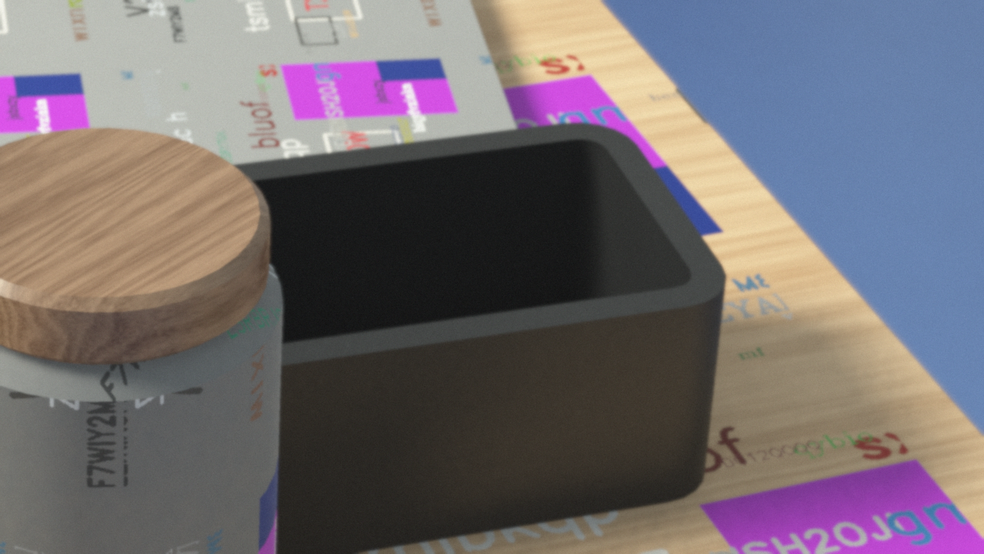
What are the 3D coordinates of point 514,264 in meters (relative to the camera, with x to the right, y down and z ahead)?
(0.005, -0.003, 0.865)

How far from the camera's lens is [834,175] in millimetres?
2561

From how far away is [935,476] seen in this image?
837mm

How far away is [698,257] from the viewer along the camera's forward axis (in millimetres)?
809

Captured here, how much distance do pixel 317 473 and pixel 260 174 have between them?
83mm

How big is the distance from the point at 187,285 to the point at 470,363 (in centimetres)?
13.7

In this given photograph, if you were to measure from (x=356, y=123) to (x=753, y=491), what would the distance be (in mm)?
172

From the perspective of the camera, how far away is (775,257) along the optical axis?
91.3 centimetres

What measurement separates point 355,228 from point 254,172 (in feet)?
0.10

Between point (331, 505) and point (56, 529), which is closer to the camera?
point (56, 529)

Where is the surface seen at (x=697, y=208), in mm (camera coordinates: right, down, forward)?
(54, -18, 931)

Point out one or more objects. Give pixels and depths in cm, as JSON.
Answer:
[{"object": "bin", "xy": [493, 379], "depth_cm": 78.5}]

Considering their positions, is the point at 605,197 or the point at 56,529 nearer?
the point at 56,529

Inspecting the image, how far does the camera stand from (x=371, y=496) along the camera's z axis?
792mm

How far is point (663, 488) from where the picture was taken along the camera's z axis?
0.82m

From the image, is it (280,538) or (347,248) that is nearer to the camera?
(280,538)

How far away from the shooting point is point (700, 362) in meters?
0.80

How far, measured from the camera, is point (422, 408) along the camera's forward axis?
0.78 m
